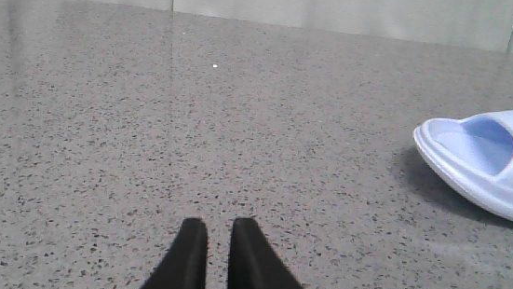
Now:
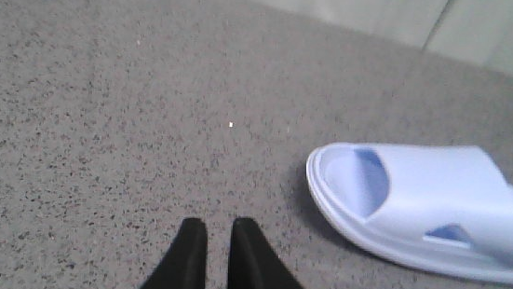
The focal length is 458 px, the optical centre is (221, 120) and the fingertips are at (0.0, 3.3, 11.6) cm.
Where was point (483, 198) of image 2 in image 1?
out of view
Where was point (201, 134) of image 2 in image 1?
[291, 130]
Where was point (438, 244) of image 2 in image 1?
out of view
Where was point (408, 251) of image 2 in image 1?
out of view
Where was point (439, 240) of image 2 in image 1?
out of view
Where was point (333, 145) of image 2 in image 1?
[437, 118]
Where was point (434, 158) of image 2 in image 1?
out of view
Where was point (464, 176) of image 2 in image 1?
out of view
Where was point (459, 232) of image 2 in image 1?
out of view
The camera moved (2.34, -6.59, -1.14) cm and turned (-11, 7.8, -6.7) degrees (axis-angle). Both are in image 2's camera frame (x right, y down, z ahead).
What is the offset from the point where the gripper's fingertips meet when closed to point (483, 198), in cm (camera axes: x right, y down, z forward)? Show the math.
Same point in image 1: out of view, so can't triangulate
Depth by eye ≈ 29.3 cm
Right of the camera ≈ 16.6 cm
Down from the camera ≈ 4.9 cm
From the fingertips = (right, down, depth) - fingertips = (16.6, 4.9, 29.3) - (0.0, 3.3, 11.6) = (16.6, 1.6, 17.7) cm
Between the fingers? no
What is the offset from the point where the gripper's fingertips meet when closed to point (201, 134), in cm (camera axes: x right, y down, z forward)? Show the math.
Same point in image 1: (291, 130)
Lens distortion: small
With the camera's turn undone = (291, 130) rotated by (11, -7.8, 6.7) degrees = (232, 46)
Disparity in y = 46 - 134 = -88 px
Pixels from centre = 46 - 120 = -74 px
Depth = (focal length × move down - pixels from centre × move ahead) / disparity = (458 × (-6.59) - (-74) × (-1.14)) / (-88) = (-3018.22 - 84.36) / (-88) = -3102.58 / (-88) = 35.3 cm
Right of the camera = (x - centre x) × depth / focal length = (201 - 221) × 35.3 / 458 = -1.5 cm
Down from the camera = (y - centre y) × depth / focal length = (134 - 120) × 35.3 / 458 = 1.1 cm
From the fingertips = (right, down, depth) - fingertips = (-1.5, 1.1, 35.3) - (0.0, 3.3, 11.6) = (-1.5, -2.2, 23.7) cm
Between the fingers? no
